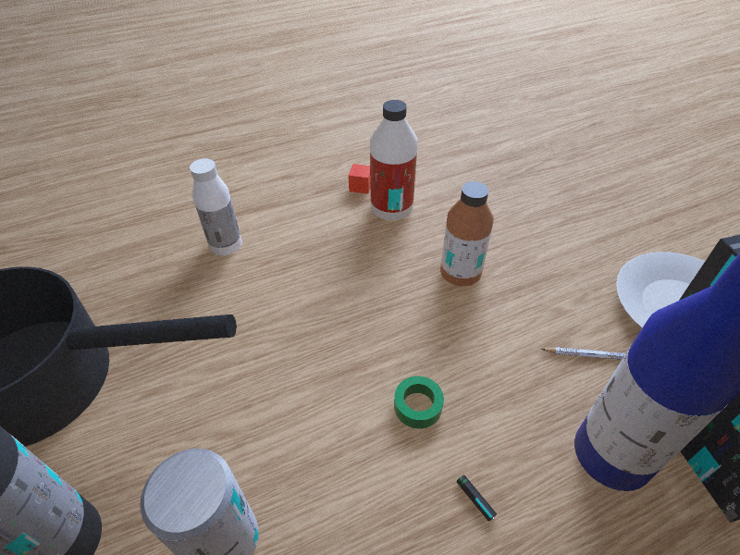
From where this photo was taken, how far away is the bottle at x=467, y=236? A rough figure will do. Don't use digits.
Sixty centimetres.
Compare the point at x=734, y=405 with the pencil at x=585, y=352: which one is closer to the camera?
The point at x=734, y=405.
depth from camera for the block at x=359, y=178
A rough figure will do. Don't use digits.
Seventy-eight centimetres.
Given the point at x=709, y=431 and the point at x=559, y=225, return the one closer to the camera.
The point at x=709, y=431.
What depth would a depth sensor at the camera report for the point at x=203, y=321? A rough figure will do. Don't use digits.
Forty-eight centimetres.
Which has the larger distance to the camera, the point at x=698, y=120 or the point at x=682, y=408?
The point at x=698, y=120.
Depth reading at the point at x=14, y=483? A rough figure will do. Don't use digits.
Thirty-six centimetres.
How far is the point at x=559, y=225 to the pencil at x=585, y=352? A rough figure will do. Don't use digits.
Twenty-three centimetres.
